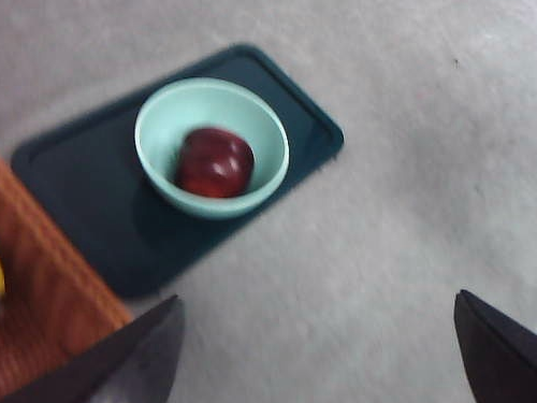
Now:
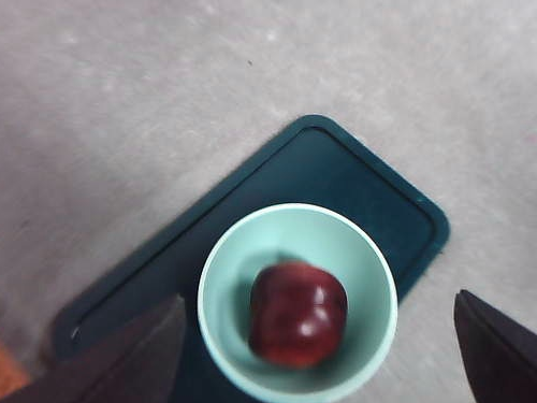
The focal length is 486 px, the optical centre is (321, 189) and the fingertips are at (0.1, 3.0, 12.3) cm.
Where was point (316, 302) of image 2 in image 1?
[230, 151]
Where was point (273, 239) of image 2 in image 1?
[203, 114]
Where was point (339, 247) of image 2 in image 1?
[253, 125]
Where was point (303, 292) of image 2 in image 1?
[221, 144]
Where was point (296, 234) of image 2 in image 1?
[221, 113]
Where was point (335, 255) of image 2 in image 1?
[250, 130]
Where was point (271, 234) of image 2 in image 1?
[201, 110]
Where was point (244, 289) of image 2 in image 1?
[174, 149]
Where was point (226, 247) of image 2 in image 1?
[161, 107]
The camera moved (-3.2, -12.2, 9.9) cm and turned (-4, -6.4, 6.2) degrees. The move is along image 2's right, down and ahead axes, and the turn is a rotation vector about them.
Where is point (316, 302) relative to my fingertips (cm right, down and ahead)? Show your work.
In image 1: (230, 151)
Lens distortion: small
With the camera's turn undone = (230, 151) rotated by (4, 6.4, -6.2) degrees = (279, 125)
Disparity in y = 125 - 302 = -177 px
Pixels from centre = 125 - 189 = -64 px
Depth = (focal length × move down - pixels from centre × move ahead) / disparity = (486 × (-12.2) - (-64) × 9.9) / (-177) = (-5929.2 - (-633.6)) / (-177) = -5295.6 / (-177) = 29.9 cm
Right of the camera = (x - centre x) × depth / focal length = (316 - 321) × 29.9 / 486 = -0.3 cm
Down from the camera = (y - centre y) × depth / focal length = (302 - 189) × 29.9 / 486 = 7.0 cm
From the fingertips = (right, down, depth) - fingertips = (-0.3, 7.0, 29.9) - (0.1, 3.0, 12.3) = (-0.4, 4.0, 17.6) cm
Between the fingers? no
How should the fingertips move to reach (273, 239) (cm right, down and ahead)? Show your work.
In image 1: (203, 114)
Lens distortion: small
With the camera's turn undone = (203, 114) rotated by (4, 6.4, -6.2) degrees = (249, 91)
Disparity in y = 91 - 239 = -148 px
Pixels from centre = 91 - 189 = -98 px
Depth = (focal length × move down - pixels from centre × move ahead) / disparity = (486 × (-12.2) - (-98) × 9.9) / (-148) = (-5929.2 - (-970.2)) / (-148) = -4959 / (-148) = 33.5 cm
Right of the camera = (x - centre x) × depth / focal length = (273 - 321) × 33.5 / 486 = -3.3 cm
Down from the camera = (y - centre y) × depth / focal length = (239 - 189) × 33.5 / 486 = 3.4 cm
From the fingertips = (right, down, depth) - fingertips = (-3.3, 3.4, 33.5) - (0.1, 3.0, 12.3) = (-3.4, 0.4, 21.2) cm
Between the fingers? no
